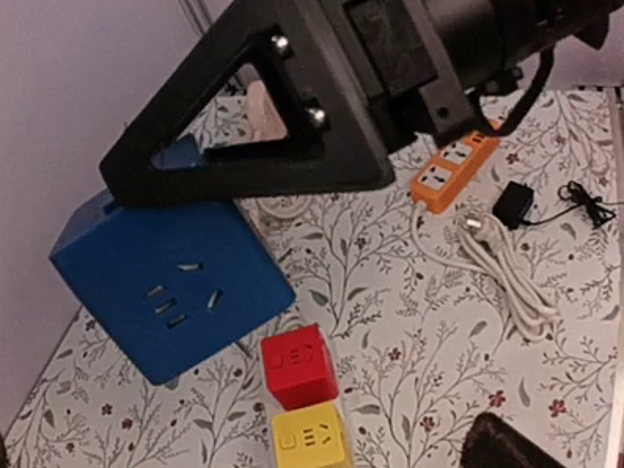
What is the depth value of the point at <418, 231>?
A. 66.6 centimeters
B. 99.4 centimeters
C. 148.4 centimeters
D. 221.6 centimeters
A

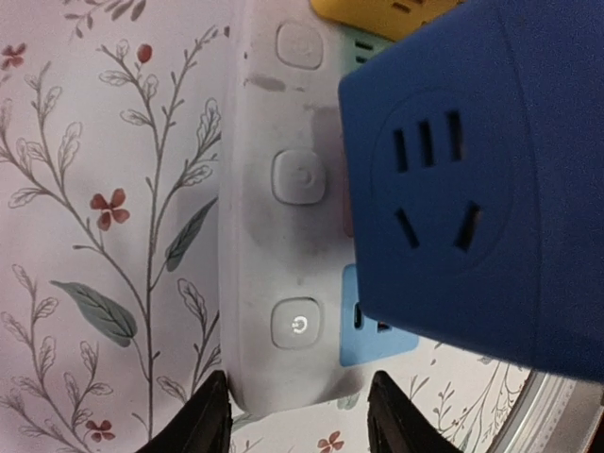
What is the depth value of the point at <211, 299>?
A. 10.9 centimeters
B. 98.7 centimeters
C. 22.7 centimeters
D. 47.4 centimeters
A

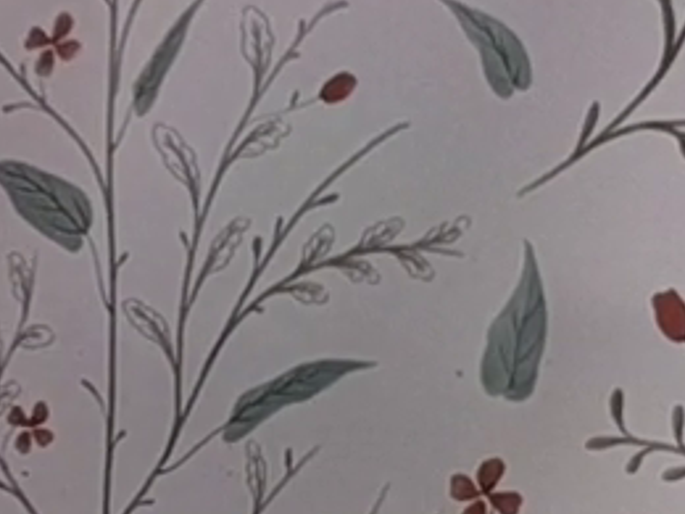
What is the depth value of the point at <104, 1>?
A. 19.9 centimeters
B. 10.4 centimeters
A

